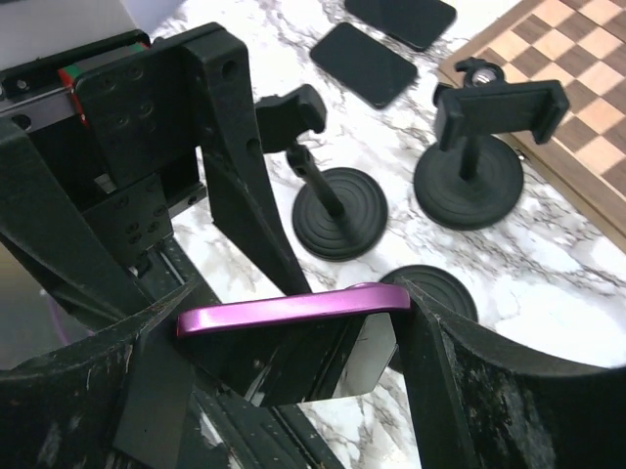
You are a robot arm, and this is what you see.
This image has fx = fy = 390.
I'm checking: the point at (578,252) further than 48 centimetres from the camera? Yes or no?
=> No.
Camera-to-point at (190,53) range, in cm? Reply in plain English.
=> Looking through the camera, the point at (190,53) is about 13.5 centimetres away.
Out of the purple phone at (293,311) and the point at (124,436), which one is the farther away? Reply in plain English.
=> Between the purple phone at (293,311) and the point at (124,436), the one lying at greater depth is the purple phone at (293,311).
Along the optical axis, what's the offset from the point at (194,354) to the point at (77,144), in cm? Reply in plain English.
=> In this image, the point at (77,144) is behind the point at (194,354) by roughly 2.5 centimetres.
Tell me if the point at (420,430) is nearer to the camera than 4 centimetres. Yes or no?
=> No.
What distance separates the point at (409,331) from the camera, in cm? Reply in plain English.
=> The point at (409,331) lies at roughly 12.0 centimetres from the camera.
